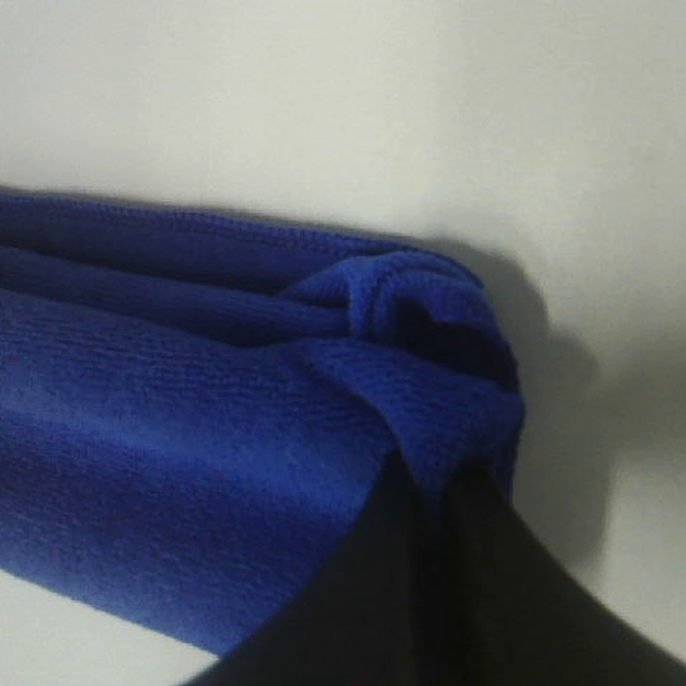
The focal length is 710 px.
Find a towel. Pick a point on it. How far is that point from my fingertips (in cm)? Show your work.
Where the fingertips would meet: at (425, 504), depth: about 12.0 cm
Towel: at (197, 385), depth: about 13.2 cm
Forward = object depth - fingertip depth = 13.2 - 12.0 = 1.2 cm
Right of the fingertips: about -4.2 cm
Down from the fingertips: about -1.9 cm
Straight-line distance = sqrt(forward^2 + right^2 + down^2) = sqrt(1.2^2 + (-4.2)^2 + (-1.9)^2) = 4.8 cm
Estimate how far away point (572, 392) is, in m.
0.133
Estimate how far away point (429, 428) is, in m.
0.111
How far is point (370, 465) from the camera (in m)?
0.122
